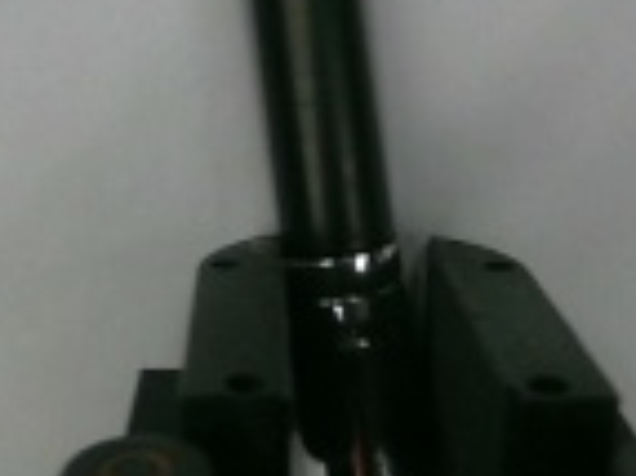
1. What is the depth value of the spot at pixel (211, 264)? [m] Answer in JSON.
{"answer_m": 0.095}
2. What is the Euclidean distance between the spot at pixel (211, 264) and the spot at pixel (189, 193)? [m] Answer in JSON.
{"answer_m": 0.017}
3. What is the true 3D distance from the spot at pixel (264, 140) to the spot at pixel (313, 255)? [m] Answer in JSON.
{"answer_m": 0.022}
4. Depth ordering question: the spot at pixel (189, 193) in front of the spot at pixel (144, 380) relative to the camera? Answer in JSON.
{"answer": false}
